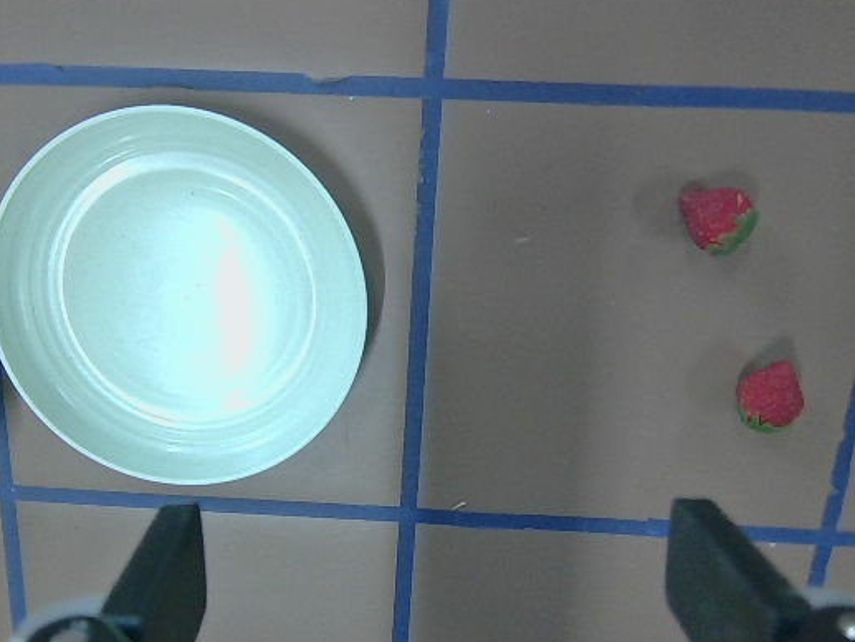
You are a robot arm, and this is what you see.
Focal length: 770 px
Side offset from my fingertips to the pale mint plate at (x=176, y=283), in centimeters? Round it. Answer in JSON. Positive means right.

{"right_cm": -12}

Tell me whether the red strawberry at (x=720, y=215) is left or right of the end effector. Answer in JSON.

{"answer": "right"}

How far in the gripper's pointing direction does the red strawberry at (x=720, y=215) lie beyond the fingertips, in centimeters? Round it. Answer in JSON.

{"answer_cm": 22}

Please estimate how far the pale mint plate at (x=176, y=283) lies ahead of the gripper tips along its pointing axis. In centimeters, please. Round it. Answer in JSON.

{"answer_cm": 25}

